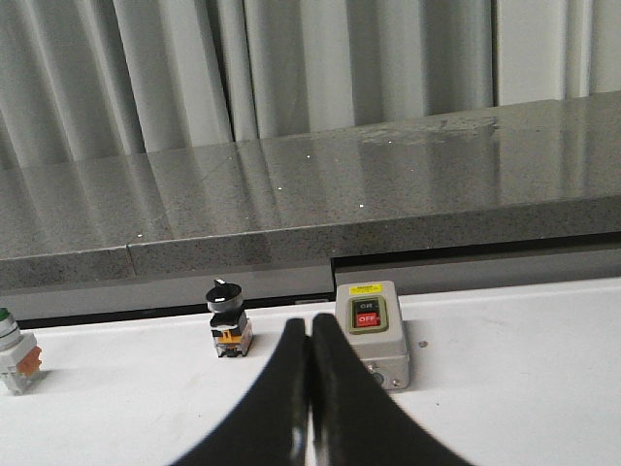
distance from camera to the surface at (x=441, y=444)?
I'd estimate 6.4 centimeters.
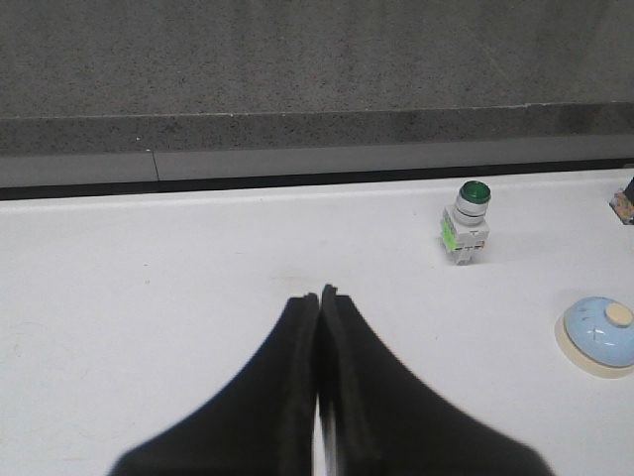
distance from camera to the surface at (x=243, y=124)?
I'd estimate 45.4 centimeters.
